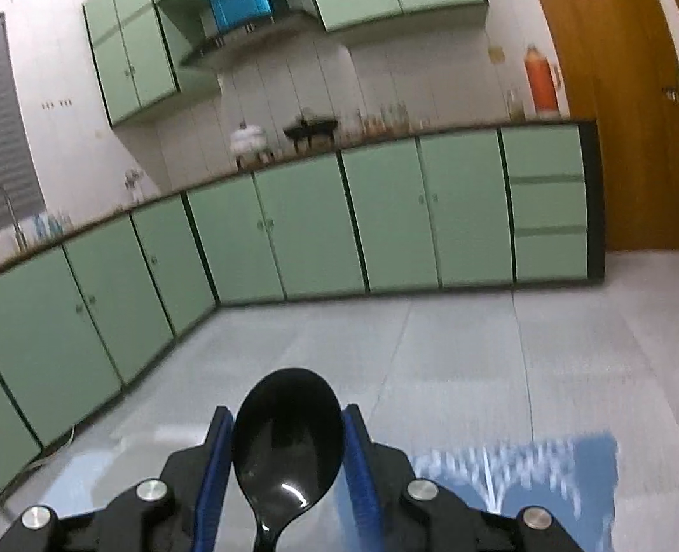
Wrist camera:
The blue mat is how far from the camera? Tell me briefly. 0.26 metres from the camera.
Can you tell how far the glossy black plastic spoon is from the camera? Tell me briefly. It's roughly 0.10 metres from the lens.
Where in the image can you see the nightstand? I can't answer that: there isn't a nightstand in the photo.
Between the surface at [357, 41] and the surface at [352, 17], which is further from where the shot was taken? Tell me briefly. My answer is the surface at [357, 41].
